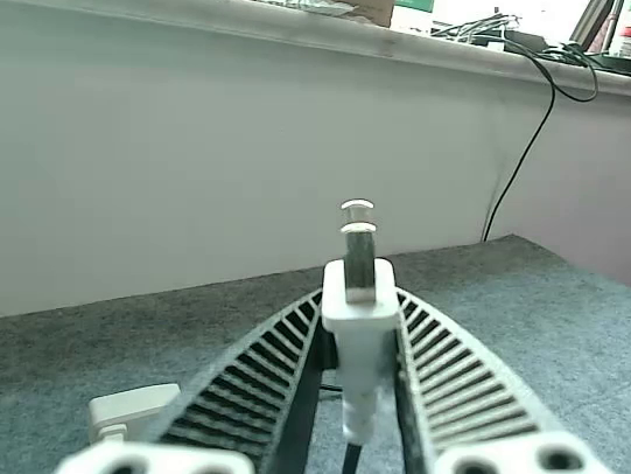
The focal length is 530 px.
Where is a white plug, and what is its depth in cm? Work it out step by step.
Pixel: (358, 298)
Edges: (323, 323), (398, 323)
Span in the image = 398 − 323 = 75 px
Physical span ≈ 1.6 cm
Depth = focal length × physical span ÷ span in the image = 530 × 1.6 ÷ 75 = 11.3 cm
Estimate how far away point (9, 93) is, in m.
0.381
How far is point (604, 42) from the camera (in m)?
0.998
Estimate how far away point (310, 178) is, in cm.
56.5
